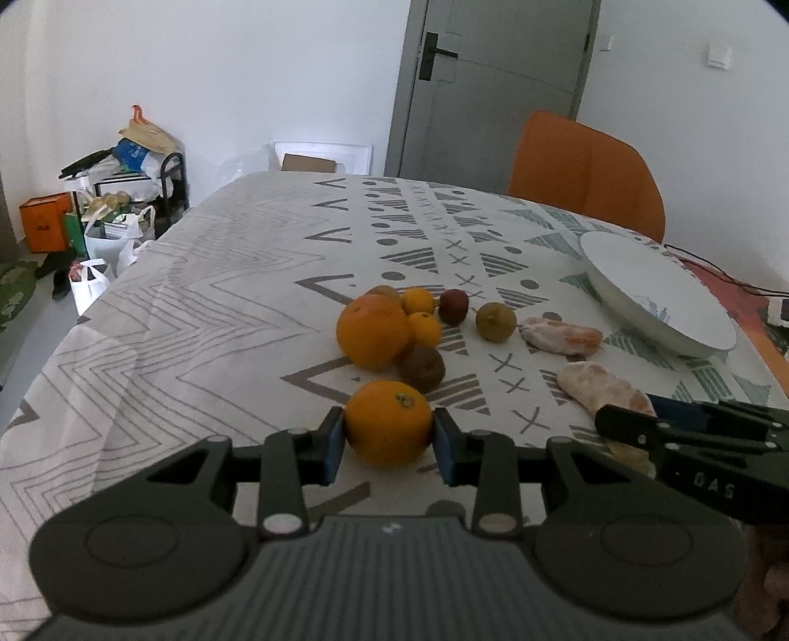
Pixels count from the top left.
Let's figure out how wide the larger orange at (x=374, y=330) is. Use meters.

0.040 m.

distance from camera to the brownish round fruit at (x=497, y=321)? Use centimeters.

23.6 cm.

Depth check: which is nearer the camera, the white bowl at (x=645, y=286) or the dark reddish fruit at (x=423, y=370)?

The dark reddish fruit.

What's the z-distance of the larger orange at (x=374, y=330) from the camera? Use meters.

0.193 m.

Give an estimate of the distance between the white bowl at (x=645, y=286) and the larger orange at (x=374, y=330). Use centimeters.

34.4 cm.

